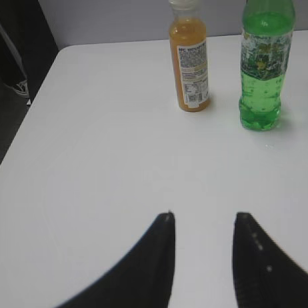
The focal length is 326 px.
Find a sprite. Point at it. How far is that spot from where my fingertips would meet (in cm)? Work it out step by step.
Where the fingertips would meet: pixel (203, 238), depth ≈ 12.0 cm
Sprite: pixel (265, 74), depth ≈ 39.3 cm
Ahead = object depth − fingertip depth = 39.3 − 12.0 = 27.3 cm
Right of the fingertips ≈ 8.0 cm
Down from the fingertips ≈ -12.4 cm
Distance = √(ahead² + right² + down²) = √(27.3² + 8.0² + (-12.4)²) = 31.0 cm
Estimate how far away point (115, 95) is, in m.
0.556
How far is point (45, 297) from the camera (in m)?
0.335
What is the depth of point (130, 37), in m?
0.664
